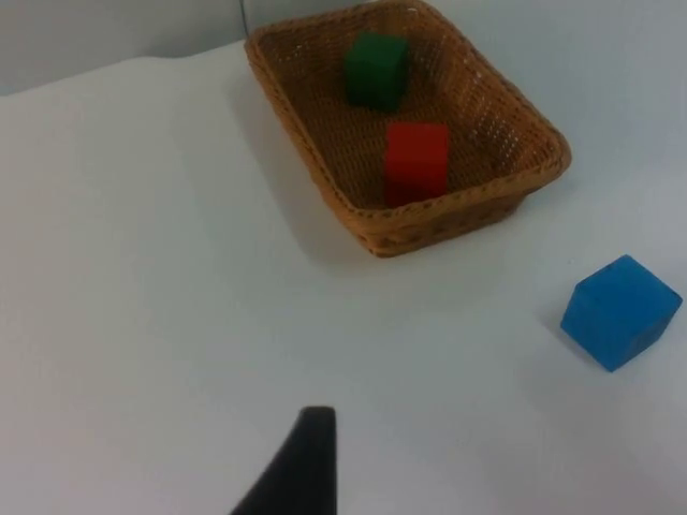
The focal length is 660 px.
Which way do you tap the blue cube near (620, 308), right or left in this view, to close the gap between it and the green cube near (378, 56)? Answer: Left
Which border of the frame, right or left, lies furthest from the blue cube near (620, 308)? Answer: Left
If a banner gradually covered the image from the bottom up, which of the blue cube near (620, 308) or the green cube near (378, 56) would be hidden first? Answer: The blue cube
